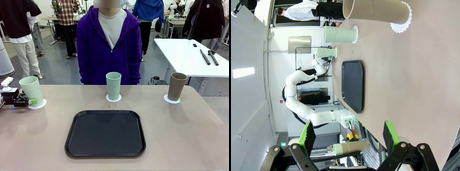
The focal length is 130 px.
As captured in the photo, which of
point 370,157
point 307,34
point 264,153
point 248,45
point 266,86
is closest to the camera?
point 370,157

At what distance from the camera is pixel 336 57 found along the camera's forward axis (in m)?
1.033

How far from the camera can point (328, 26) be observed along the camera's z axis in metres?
0.570

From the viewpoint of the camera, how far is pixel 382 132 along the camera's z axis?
0.446 metres

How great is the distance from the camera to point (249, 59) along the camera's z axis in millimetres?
2456

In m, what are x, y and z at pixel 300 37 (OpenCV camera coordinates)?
(-1.566, -1.790, 4.022)

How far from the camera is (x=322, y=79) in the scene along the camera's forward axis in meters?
4.435

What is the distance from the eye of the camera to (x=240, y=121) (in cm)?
195.4

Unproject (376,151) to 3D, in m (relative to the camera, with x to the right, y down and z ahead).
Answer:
(0.201, 0.405, 0.761)

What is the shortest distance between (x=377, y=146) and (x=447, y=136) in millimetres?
633

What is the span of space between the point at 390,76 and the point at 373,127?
234 millimetres

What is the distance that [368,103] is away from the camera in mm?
545

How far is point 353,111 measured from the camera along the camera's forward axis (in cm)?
72.1

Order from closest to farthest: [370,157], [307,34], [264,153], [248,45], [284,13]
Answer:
[370,157] < [284,13] < [248,45] < [264,153] < [307,34]

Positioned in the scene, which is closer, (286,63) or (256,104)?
(256,104)

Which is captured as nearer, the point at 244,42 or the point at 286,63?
the point at 244,42

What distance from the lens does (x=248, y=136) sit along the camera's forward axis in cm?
215.0

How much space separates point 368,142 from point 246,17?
322.9 centimetres

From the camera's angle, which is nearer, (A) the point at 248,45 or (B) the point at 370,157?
(B) the point at 370,157

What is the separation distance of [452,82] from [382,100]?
266 mm

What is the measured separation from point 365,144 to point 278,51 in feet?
13.931

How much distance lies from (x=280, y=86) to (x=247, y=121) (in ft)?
6.704

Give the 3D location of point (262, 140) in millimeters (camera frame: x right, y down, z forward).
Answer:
(-2410, 1491, 3027)
